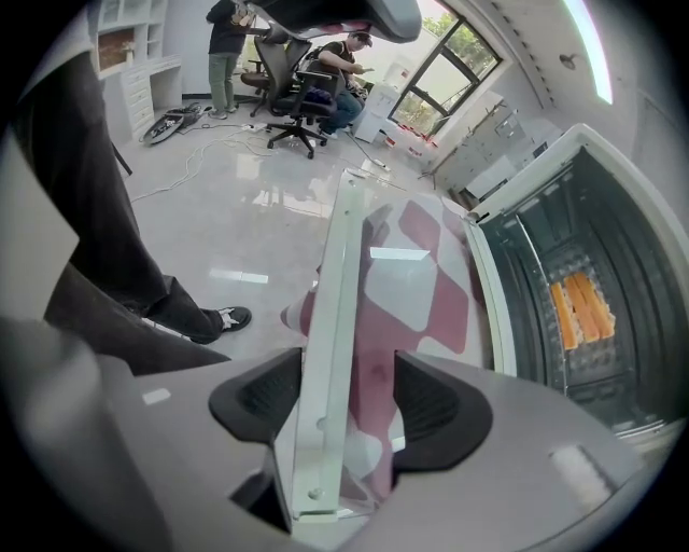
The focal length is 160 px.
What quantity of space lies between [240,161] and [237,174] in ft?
0.59

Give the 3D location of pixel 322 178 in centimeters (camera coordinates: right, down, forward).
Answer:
(-22.3, -78.5, 127.1)

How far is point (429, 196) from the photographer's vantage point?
253 millimetres

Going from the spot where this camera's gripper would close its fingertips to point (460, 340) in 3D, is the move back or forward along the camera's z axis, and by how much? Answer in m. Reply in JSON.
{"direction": "forward", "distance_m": 0.036}

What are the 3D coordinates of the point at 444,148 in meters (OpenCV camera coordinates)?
(1.533, -1.953, 2.007)

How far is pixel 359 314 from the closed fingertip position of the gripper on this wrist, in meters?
0.03

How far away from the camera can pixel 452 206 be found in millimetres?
287

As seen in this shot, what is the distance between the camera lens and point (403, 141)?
6.830 feet

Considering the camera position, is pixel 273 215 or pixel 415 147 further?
pixel 415 147

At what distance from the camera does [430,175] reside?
2.33 metres

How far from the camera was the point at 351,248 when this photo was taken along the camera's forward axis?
0.379ft

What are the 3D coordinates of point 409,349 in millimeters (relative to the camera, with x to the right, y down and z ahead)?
(48, 63, 116)

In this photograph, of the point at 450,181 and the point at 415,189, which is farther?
the point at 450,181

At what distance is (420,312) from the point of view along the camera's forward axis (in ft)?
0.44

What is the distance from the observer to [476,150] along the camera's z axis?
5.870 feet

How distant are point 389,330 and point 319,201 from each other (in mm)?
1193

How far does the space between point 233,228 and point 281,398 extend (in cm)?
100.4

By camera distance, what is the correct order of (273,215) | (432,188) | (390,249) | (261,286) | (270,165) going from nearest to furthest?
1. (390,249)
2. (261,286)
3. (273,215)
4. (270,165)
5. (432,188)

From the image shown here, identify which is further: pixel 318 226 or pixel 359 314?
pixel 318 226

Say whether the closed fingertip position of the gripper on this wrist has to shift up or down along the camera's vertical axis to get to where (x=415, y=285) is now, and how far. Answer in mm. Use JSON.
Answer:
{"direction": "up", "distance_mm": 39}

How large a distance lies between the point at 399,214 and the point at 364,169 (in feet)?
5.80

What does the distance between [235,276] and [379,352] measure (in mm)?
826

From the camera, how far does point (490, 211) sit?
200mm

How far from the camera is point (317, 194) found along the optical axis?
116.0cm

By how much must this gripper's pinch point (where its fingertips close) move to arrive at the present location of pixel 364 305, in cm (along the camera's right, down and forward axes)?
(1.9, -2.7, 1.0)

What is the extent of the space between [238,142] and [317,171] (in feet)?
2.68

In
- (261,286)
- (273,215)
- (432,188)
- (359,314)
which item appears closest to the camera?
(359,314)
